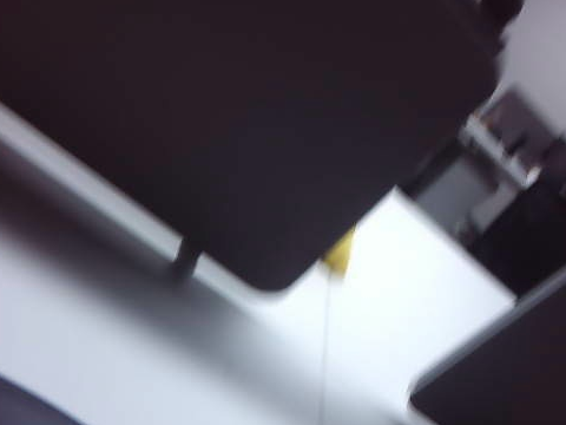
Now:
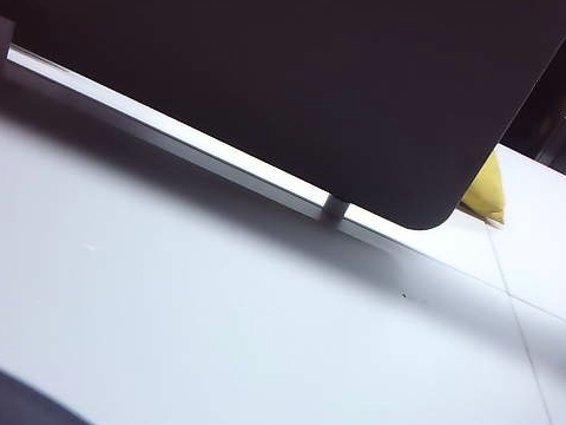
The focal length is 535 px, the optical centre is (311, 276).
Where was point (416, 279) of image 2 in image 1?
[244, 352]
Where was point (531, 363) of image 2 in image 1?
out of view
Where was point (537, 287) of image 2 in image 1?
[352, 357]
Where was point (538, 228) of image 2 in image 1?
[374, 284]
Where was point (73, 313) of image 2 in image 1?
out of view
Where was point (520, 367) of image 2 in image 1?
out of view
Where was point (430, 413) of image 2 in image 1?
out of view
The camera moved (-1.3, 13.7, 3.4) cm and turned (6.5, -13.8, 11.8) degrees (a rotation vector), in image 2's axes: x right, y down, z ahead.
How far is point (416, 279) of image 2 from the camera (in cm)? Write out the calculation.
Same point in image 1: (244, 352)
Lens distortion: small
Corrected for the turn = (244, 352) rotated by (-6.5, 13.8, -11.8) degrees = (397, 414)
Shift in y = 414 - 279 = 135 px
Pixels from centre = 414 - 276 = 138 px
Depth = (focal length · move down - pixels from centre · move ahead) / shift = (535 · 13.7 - 138 · 3.4) / 135 = (7329.5 - 469.2) / 135 = 6860.3 / 135 = 50.8 cm
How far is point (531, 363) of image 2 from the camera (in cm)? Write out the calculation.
Same point in image 1: out of view, so can't triangulate
Depth ≈ 46.2 cm
